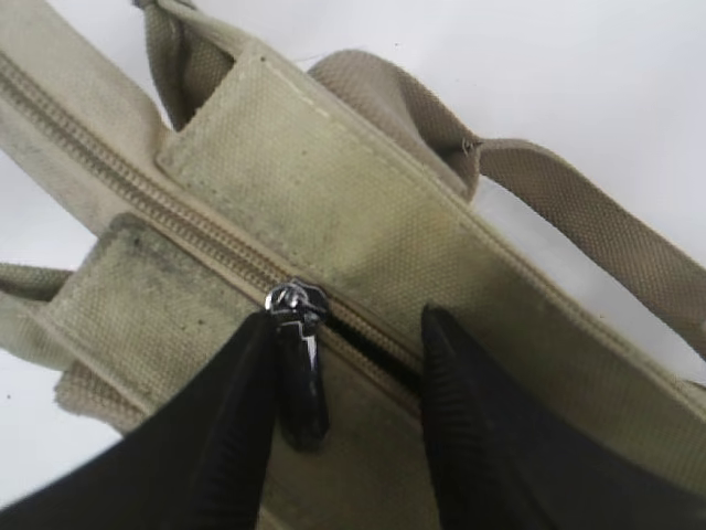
In this image, the depth of point [302, 209] is roughly 11.9 cm.
Between point [203, 148] and point [147, 485], the lens is nearest to point [147, 485].
Point [559, 452] and point [30, 406] differ in depth, and the closer of them is point [559, 452].
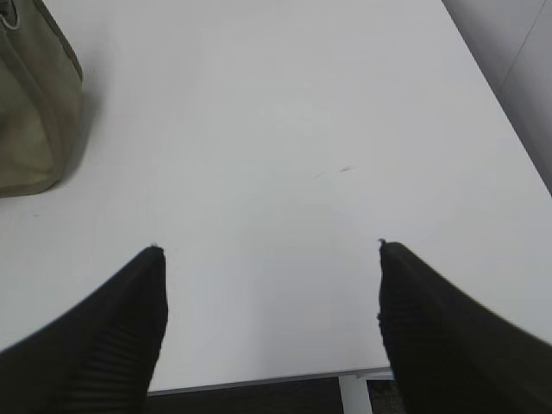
In this image, the depth of point [191, 77] is roughly 45.4 cm.
Between point [504, 104] and point [473, 325], the lens is nearest to point [473, 325].
Point [301, 127] and point [497, 304] differ in depth, and the closer of them is point [497, 304].
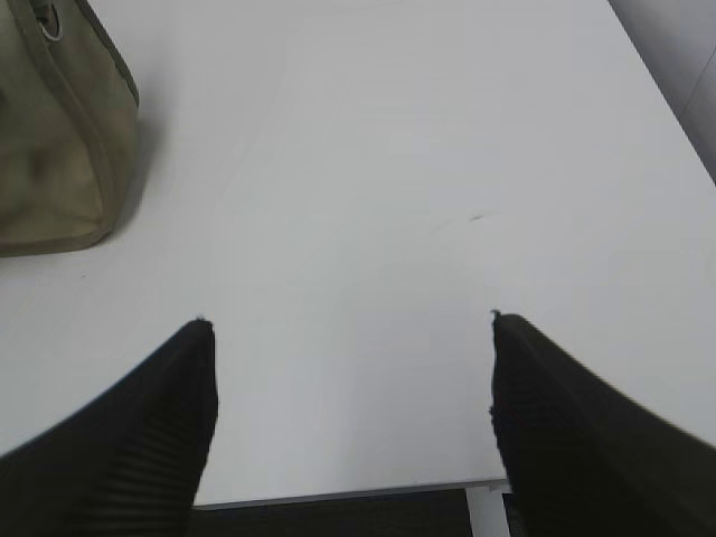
In this image, the depth of point [547, 97] is roughly 42.6 cm.
Between point [184, 60] and point [370, 289], the lens is nearest to point [370, 289].
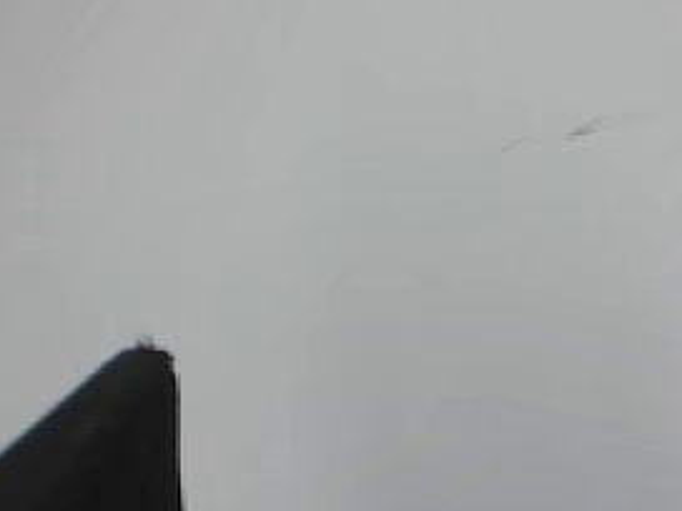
In this image, the depth of point [680, 296] is roughly 33.7 cm.
